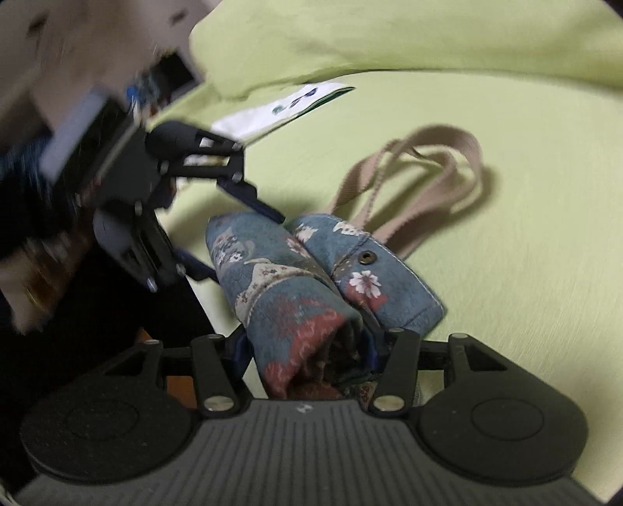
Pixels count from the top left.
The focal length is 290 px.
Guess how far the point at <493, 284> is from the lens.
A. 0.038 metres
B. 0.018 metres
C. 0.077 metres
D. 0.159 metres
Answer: D
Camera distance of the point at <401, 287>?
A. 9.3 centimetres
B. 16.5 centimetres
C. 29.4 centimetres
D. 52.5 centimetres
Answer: B
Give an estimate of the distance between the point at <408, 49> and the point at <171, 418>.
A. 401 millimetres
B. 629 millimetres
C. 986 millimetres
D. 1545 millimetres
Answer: B
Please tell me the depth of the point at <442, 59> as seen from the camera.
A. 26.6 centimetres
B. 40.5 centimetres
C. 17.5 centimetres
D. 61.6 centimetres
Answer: B
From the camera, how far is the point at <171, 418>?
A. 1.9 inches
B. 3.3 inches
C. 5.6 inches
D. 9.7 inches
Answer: A
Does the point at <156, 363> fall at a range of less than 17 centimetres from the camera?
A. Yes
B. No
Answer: A
